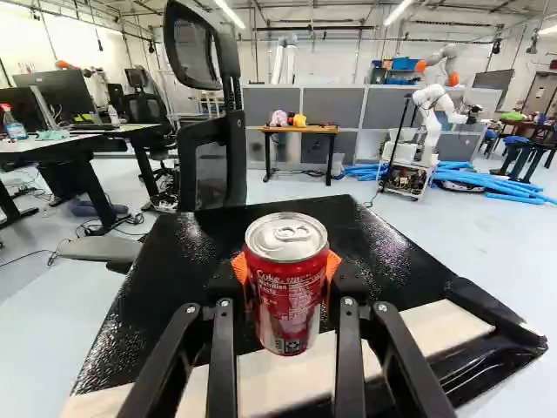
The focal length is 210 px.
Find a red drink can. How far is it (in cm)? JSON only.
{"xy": [287, 246], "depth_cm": 13.2}
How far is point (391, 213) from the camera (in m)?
2.248
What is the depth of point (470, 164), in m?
3.080
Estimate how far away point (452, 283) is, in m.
0.279
